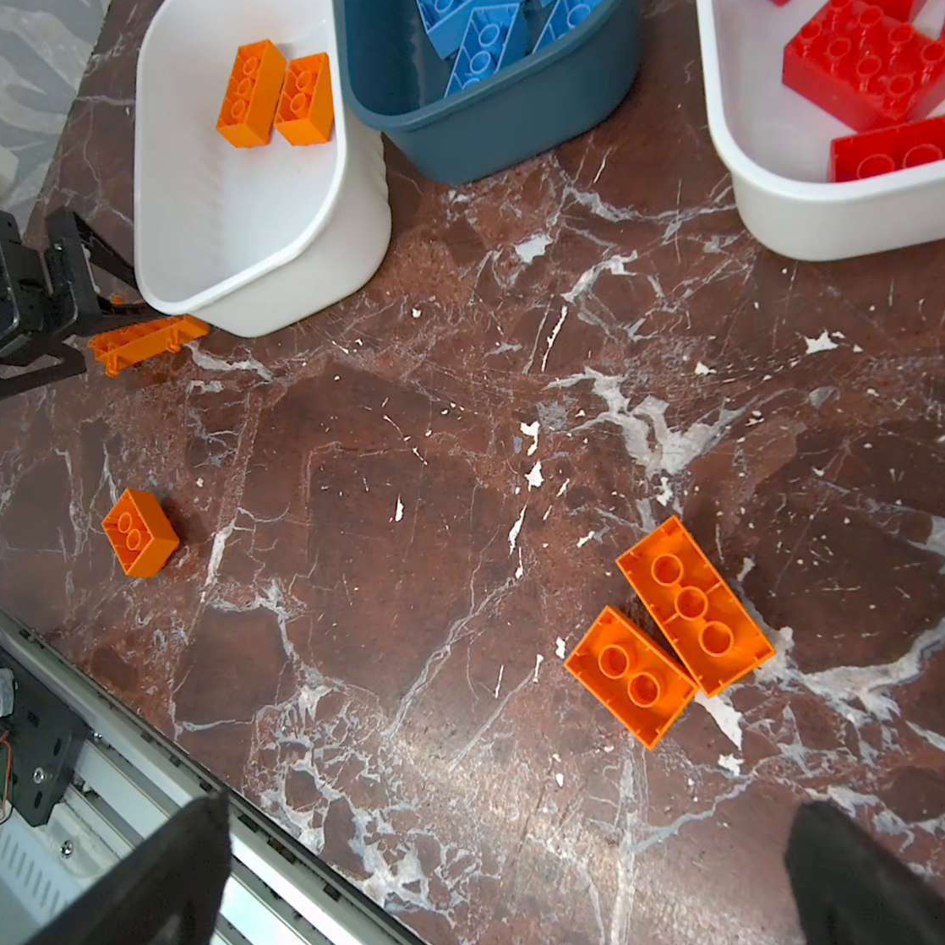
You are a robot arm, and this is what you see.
When the orange brick at (716, 637) is pulled away from the blue brick at (450, 21), which side of the orange brick at (716, 637) goes last, left or right? Format: JSON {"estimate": "left"}
In a top-to-bottom list of what's in the photo, would the blue brick at (450, 21) be placed after the orange brick at (716, 637)? Format: JSON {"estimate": "no"}
If you swept your eyes down from the top edge of the picture, which of the orange brick at (716, 637) or the blue brick at (450, 21) would you come to first? Format: JSON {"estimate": "the blue brick"}
Which wording, farther from or closer to, turns 'the blue brick at (450, 21) is ___ the lens than the orange brick at (716, 637)' into a correct statement? Format: JSON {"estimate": "farther from"}
In the camera image, the blue brick at (450, 21) is absent from which side of the orange brick at (716, 637): left or right? Format: JSON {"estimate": "right"}
